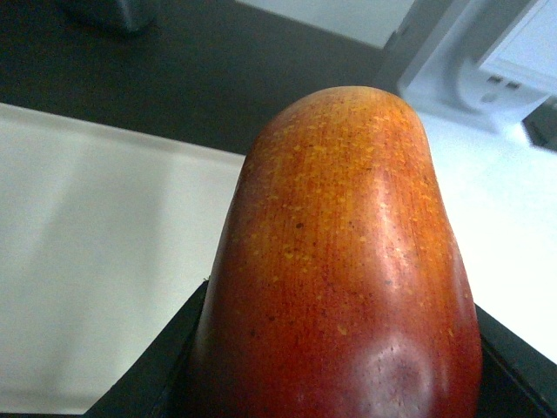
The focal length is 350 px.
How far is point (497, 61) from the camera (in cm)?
32.3
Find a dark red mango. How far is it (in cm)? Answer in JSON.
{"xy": [339, 279], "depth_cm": 6.0}
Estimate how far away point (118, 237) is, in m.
0.26
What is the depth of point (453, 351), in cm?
6.4
